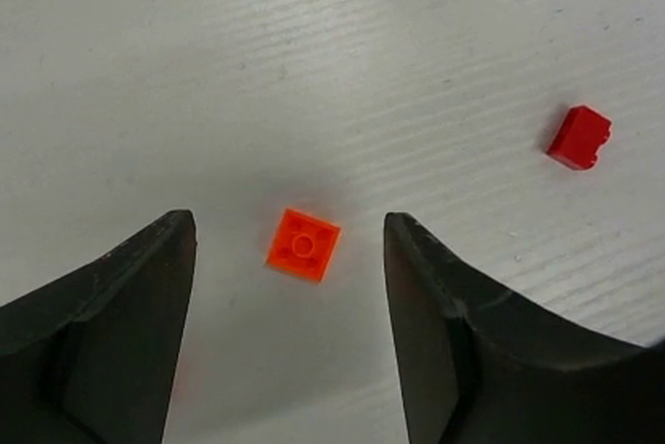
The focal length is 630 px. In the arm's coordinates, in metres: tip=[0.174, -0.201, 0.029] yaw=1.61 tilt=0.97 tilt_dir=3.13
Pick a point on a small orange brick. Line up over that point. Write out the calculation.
Small orange brick: at (304, 243)
Where the gripper would land: (295, 223)
Gap right in the picture ~ 0.002 m
Gap up in the picture ~ -0.006 m
Picture right, in the arm's axes = (cos(yaw), sin(yaw)) = (cos(1.61), sin(1.61)) = (-0.039, 0.999)
Picture up, in the arm's axes = (-sin(yaw), cos(yaw)) = (-0.999, -0.039)
Move = gap right * picture right + gap up * picture up = 0.002 * (-0.039, 0.999) + (-0.006) * (-0.999, -0.039) = (0.006, 0.002) m
Goal = tip + move = (0.174, -0.201) + (0.006, 0.002) = (0.180, -0.199) m
Length of the move = sqrt(0.006**2 + 0.002**2) = 0.006 m
Lined up before moving (within 0.02 m)? 0.006 < 0.02, so yes
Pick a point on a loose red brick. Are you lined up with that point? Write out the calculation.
Loose red brick: at (580, 135)
Where the gripper would land: (295, 223)
Gap right in the picture ~ 0.079 m
Gap up in the picture ~ 0.023 m
Picture right, in the arm's axes = (cos(yaw), sin(yaw)) = (cos(1.61), sin(1.61)) = (-0.039, 0.999)
Picture up, in the arm's axes = (-sin(yaw), cos(yaw)) = (-0.999, -0.039)
Move = gap right * picture right + gap up * picture up = 0.079 * (-0.039, 0.999) + 0.023 * (-0.999, -0.039) = (-0.026, 0.078) m
Goal = tip + move = (0.174, -0.201) + (-0.026, 0.078) = (0.148, -0.123) m
Length of the move = sqrt((-0.026)**2 + 0.078**2) = 0.082 m
Lined up (within 0.02 m)? 0.082 >= 0.02, so no
